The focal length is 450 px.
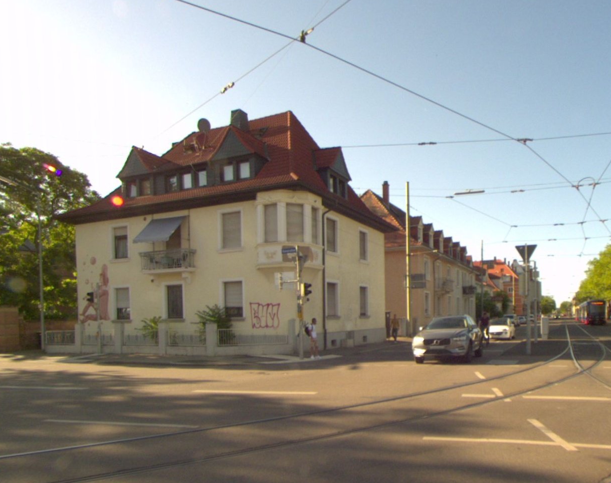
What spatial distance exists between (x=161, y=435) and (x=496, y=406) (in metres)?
5.23

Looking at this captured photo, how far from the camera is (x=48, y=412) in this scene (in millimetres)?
9091

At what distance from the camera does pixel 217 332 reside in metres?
20.4

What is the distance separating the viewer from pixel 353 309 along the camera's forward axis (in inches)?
1000

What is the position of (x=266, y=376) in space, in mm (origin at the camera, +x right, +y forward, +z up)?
(-1125, 13681, -4107)

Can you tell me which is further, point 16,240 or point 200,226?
point 16,240

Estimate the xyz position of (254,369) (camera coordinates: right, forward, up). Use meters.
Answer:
(-1.73, 15.93, -4.50)

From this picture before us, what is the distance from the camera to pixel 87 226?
1112 inches

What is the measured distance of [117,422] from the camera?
7.83 metres

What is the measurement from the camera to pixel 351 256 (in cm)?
2568

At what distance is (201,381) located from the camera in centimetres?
1298

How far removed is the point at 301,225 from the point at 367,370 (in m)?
8.86

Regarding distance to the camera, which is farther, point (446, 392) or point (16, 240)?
point (16, 240)

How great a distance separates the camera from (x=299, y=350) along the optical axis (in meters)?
20.2

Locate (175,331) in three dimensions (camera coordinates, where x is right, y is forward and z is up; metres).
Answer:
(-6.43, 24.11, -4.65)

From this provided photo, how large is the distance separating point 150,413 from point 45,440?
1914mm

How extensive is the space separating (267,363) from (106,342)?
511 inches

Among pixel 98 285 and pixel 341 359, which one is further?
pixel 98 285

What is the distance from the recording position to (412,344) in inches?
990

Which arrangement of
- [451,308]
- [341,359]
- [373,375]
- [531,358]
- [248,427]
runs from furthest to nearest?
[451,308] > [341,359] > [531,358] > [373,375] > [248,427]

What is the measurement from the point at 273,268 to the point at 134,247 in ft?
30.2

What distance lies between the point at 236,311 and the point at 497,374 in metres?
15.0

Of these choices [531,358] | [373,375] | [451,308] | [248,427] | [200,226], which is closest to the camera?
[248,427]
